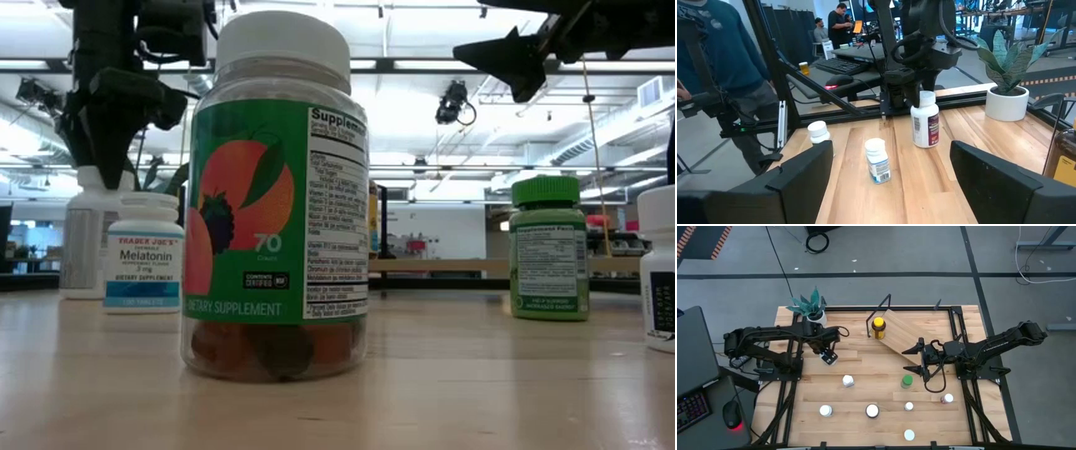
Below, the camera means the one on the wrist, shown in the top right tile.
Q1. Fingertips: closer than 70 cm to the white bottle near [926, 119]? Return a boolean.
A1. True

